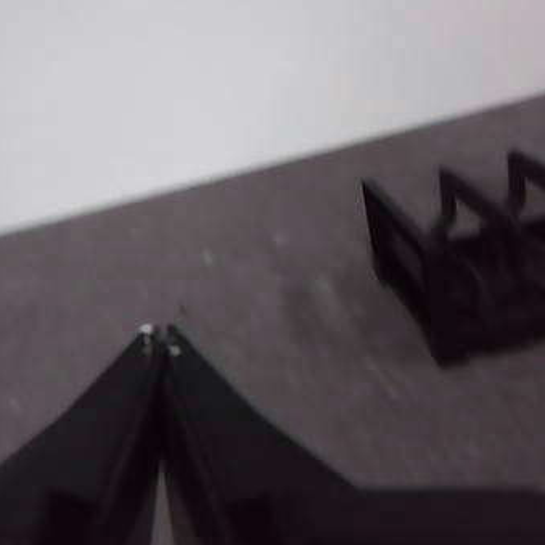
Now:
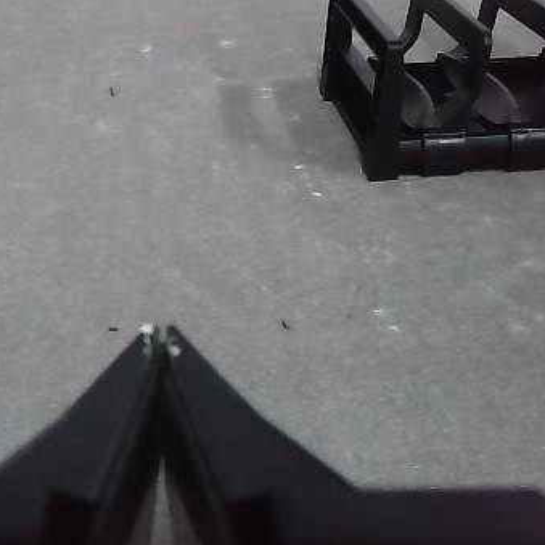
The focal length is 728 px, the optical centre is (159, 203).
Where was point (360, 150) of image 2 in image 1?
[426, 336]
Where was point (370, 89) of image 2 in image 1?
[419, 280]
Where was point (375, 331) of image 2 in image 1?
hidden
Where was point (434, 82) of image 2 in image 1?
[482, 258]
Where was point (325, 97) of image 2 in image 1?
[382, 283]
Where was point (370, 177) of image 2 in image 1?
[441, 365]
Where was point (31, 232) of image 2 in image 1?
hidden
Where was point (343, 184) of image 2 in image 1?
[416, 376]
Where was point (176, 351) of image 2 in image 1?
on the gripper
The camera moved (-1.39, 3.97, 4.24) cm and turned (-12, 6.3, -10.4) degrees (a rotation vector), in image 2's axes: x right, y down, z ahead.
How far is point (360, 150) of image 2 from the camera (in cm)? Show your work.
Same point in image 1: (426, 336)
Lens distortion: small
Without the rotation = (426, 336) rotated by (12, -6.3, 10.4) degrees = (321, 217)
Parallax in y = 217 - 150 = 67 px
Pixels from centre = 217 - 203 = 14 px
Depth = (focal length * move down - pixels from centre * move ahead) / parallax = (728 * 3.97 - 14 * 4.24) / 67 = (2890.16 - 59.36) / 67 = 2830.8 / 67 = 42.3 cm
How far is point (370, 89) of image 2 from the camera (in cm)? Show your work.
Same point in image 1: (419, 280)
Lens distortion: small
Without the rotation = (419, 280) rotated by (12, -6.3, 10.4) degrees = (327, 165)
Parallax in y = 165 - 89 = 76 px
Pixels from centre = 165 - 203 = -38 px
Depth = (focal length * move down - pixels from centre * move ahead) / parallax = (728 * 3.97 - (-38) * 4.24) / 76 = (2890.16 - (-161.12)) / 76 = 3051.28 / 76 = 40.1 cm
